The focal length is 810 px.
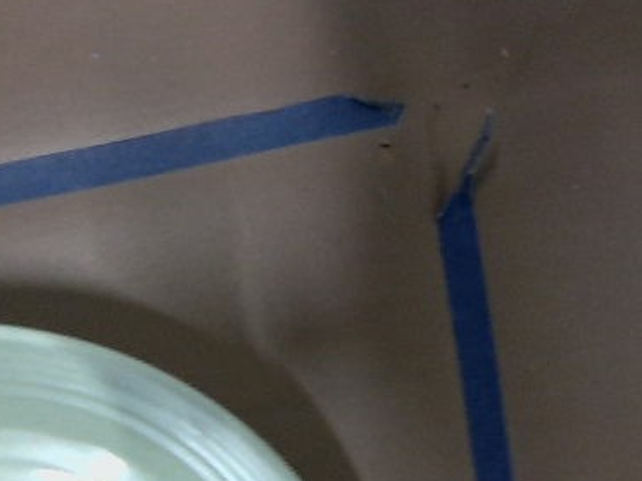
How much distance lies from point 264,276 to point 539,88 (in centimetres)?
8.3

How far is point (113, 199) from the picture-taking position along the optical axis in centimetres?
19.6

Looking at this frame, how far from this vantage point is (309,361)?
0.204 m

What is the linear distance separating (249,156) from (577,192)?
0.273 ft

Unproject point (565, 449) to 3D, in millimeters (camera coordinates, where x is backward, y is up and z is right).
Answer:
(-212, -55, 65)

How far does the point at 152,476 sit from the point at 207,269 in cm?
5.3

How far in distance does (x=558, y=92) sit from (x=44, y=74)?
4.91 inches

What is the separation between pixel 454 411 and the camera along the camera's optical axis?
0.209 metres

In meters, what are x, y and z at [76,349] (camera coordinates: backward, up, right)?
(-0.183, -0.025, -0.055)

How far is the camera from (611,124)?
203 mm

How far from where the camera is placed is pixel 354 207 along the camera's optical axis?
20.1cm

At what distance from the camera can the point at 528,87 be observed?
0.658ft

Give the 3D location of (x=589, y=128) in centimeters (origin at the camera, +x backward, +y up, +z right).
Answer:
(-20.3, 2.8, 6.8)

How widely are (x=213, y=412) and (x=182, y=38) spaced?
0.291ft

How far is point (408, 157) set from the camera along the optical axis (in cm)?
20.0

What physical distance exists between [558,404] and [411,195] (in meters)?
0.068

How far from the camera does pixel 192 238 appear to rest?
19.8 centimetres

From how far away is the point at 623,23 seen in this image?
0.658ft
